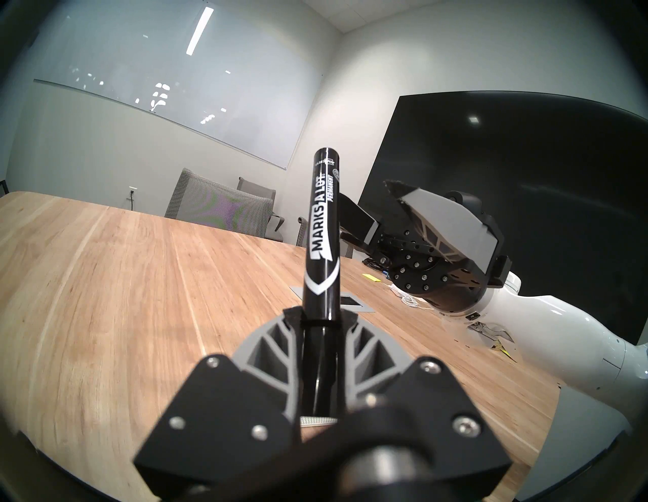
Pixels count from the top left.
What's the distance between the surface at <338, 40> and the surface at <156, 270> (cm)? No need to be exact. Approx. 337 centimetres
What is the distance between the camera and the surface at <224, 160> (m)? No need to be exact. Approx. 2.44 metres
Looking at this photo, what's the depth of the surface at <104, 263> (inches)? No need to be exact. Approx. 16 inches
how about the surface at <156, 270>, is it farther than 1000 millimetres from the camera No
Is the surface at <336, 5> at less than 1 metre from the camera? No
